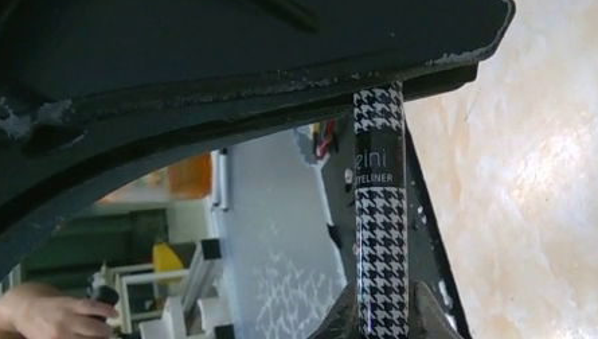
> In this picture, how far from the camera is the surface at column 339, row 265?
I'd say 42.1cm.
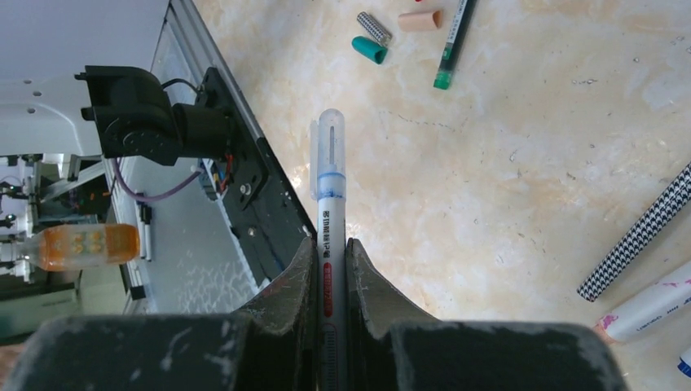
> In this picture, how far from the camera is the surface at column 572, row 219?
I'd say 19.0cm.
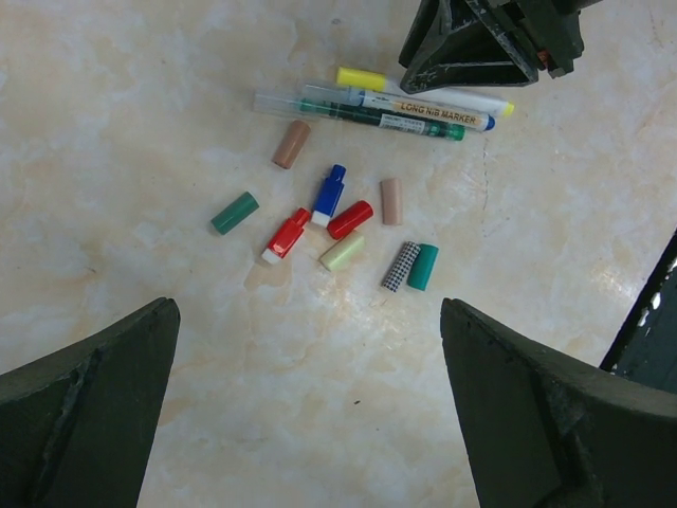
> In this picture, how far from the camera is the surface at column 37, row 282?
I'd say 26.6cm.
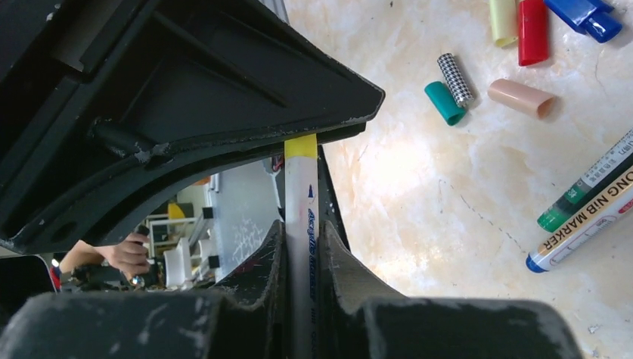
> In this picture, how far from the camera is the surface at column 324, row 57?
I'd say 11.7cm.
